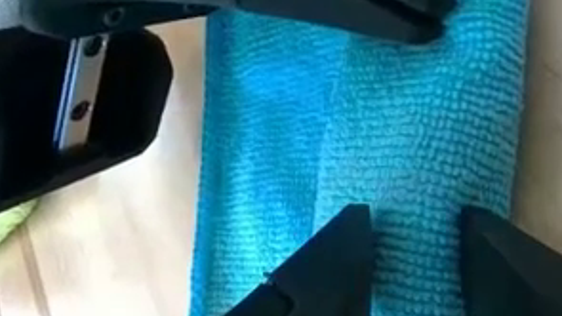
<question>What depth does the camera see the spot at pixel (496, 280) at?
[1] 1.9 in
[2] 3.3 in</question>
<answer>[2]</answer>
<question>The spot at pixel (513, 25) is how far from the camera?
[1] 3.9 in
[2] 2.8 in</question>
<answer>[1]</answer>
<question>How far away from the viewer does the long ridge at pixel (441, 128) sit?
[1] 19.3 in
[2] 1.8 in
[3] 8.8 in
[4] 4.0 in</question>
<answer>[4]</answer>
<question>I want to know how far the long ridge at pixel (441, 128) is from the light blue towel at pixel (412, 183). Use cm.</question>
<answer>1.0 cm</answer>
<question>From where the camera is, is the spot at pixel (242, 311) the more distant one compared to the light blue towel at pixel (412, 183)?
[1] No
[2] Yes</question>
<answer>[1]</answer>
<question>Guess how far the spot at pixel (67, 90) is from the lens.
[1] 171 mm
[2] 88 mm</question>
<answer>[1]</answer>
